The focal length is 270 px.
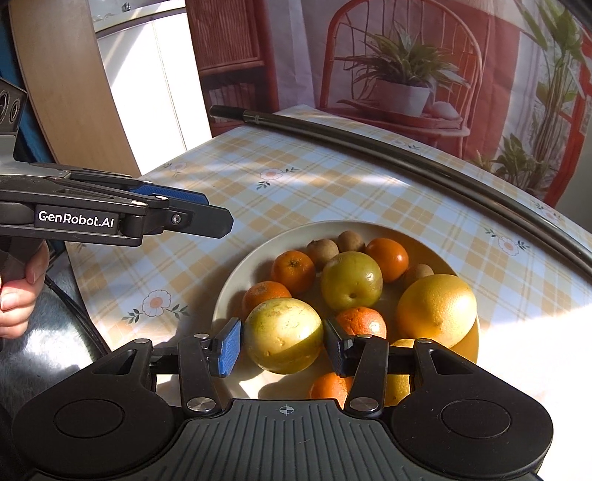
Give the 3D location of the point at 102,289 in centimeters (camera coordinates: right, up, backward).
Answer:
(-19.5, -3.3, -25.1)

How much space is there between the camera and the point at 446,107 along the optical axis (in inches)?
21.41

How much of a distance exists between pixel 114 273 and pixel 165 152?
3.589 feet

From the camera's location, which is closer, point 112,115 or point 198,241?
point 198,241

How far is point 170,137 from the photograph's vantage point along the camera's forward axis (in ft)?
3.689

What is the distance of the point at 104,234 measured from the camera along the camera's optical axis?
9.9 cm

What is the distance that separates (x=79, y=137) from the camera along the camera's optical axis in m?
0.785

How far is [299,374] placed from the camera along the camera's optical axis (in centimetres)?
17.9

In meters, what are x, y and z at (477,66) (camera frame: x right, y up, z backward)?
(0.482, 0.476, -0.429)

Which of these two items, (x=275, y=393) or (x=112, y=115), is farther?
(x=112, y=115)

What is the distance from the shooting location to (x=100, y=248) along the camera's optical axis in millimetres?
297

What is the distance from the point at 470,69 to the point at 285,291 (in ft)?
2.358

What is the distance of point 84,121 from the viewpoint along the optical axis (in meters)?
0.767

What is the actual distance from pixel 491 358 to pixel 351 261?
0.486ft

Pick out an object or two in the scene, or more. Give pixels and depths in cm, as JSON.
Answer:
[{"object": "pale green fruit", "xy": [282, 335], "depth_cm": 12.3}, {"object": "big yellow grapefruit", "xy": [437, 305], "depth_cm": 15.2}, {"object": "green-yellow apple", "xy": [350, 281], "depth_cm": 18.1}, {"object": "white bowl", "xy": [236, 281], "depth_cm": 21.5}]

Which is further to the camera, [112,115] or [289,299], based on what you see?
[112,115]

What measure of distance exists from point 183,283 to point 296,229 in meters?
0.117

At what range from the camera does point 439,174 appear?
0.313 m
